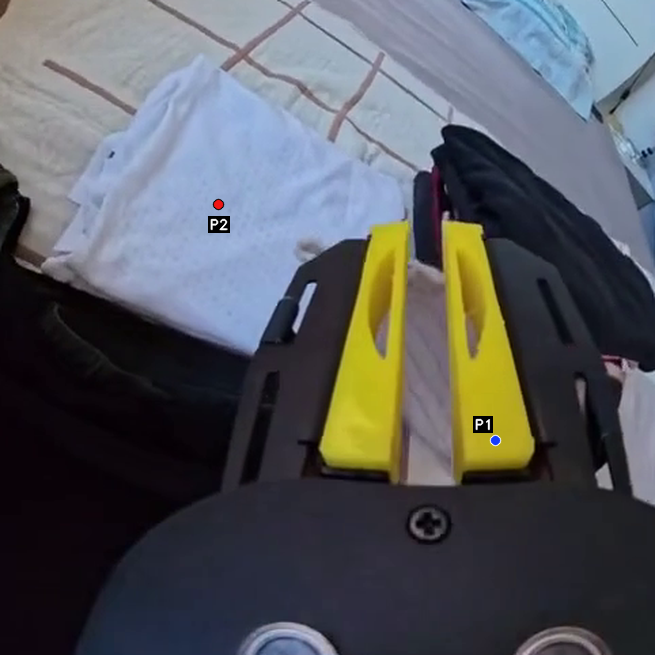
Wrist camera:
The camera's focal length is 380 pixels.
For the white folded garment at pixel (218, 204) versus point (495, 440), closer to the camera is point (495, 440).
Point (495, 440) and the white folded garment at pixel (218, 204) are 317 mm apart.
